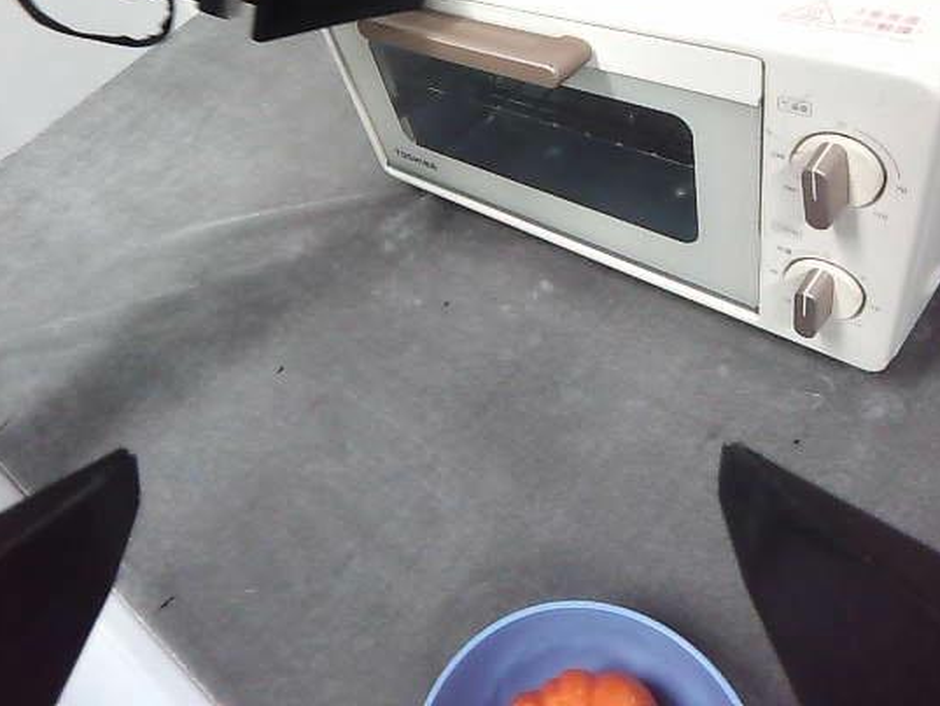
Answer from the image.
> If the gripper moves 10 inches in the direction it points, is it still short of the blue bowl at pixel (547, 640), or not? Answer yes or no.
No.
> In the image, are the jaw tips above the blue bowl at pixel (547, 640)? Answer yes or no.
Yes.
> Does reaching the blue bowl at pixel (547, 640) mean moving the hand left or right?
Right.
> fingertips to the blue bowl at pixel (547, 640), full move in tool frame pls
Right: 2.0 inches, then down: 7.7 inches, then forward: 6.3 inches.
